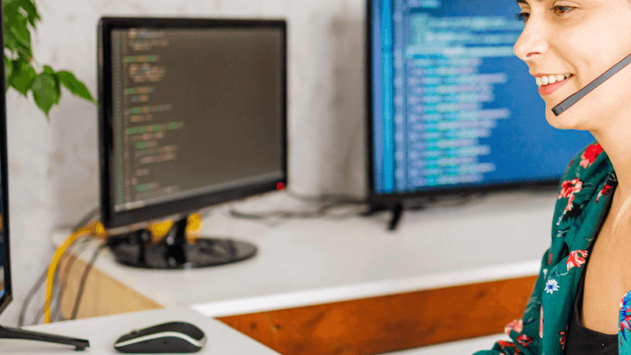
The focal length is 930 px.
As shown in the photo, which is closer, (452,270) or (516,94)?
(452,270)

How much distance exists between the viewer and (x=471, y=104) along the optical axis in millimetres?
2144

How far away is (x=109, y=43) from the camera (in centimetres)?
159

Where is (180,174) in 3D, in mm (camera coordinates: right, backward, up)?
(-253, -1785, 6)

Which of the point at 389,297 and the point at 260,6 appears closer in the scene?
the point at 389,297

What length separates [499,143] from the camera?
2.18 metres

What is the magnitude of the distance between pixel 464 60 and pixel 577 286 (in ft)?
3.68

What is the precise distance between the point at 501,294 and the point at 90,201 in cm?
93

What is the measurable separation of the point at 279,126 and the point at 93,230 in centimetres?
45

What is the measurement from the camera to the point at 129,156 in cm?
168

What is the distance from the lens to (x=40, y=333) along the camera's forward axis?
1.19 metres

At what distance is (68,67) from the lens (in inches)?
80.4

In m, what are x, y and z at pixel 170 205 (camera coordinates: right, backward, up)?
(-0.27, -1.76, -0.05)

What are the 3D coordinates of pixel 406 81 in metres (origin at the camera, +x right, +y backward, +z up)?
(0.21, -2.08, 0.22)

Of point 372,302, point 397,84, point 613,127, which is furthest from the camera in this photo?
point 397,84

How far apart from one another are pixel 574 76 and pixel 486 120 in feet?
3.85

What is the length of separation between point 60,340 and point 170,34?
0.71 metres

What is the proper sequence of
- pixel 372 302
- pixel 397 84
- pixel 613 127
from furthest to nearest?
pixel 397 84 > pixel 372 302 > pixel 613 127

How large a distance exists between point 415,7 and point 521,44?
3.58ft

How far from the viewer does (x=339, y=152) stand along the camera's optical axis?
7.65 ft

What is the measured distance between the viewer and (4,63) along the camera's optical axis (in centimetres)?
109

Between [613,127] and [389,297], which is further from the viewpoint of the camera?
[389,297]

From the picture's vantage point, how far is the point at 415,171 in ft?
6.94
